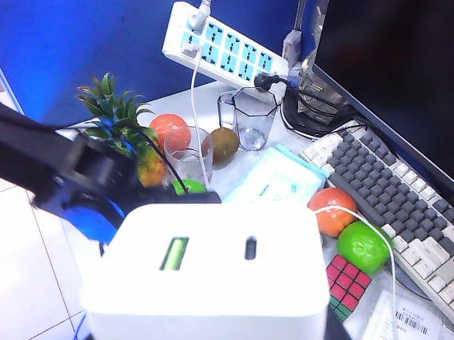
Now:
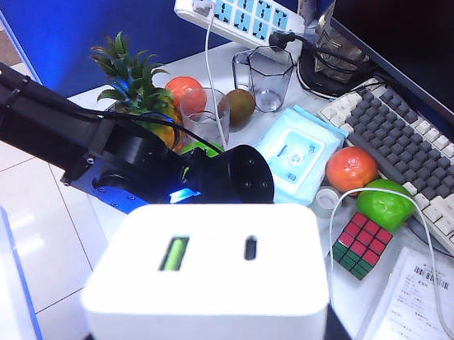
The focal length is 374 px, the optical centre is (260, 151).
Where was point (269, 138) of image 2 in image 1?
[251, 177]
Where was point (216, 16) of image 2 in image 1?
[203, 57]
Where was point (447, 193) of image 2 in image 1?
[425, 235]
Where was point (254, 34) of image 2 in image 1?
[239, 75]
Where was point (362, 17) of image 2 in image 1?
[342, 65]
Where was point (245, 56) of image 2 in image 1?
[230, 96]
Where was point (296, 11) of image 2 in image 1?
[280, 54]
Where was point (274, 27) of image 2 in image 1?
[259, 69]
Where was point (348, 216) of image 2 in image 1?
[329, 259]
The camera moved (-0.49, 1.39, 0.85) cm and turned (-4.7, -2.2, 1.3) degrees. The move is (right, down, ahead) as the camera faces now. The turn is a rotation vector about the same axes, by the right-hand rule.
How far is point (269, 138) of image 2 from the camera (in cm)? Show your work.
In image 1: (251, 177)
Lens distortion: small
Corrected for the turn = (251, 177) rotated by (4.7, 2.2, -1.3) degrees = (266, 146)
Parallax in y = 146 − 138 = 8 px, too small to triangulate
Depth by eye ≈ 62.9 cm
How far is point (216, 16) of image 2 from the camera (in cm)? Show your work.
In image 1: (203, 57)
Lens distortion: small
Corrected for the turn = (203, 57) rotated by (4.7, 2.2, -1.3) degrees = (214, 25)
Parallax in y = 25 − 16 = 9 px, too small to triangulate
Depth by eye ≈ 65.1 cm
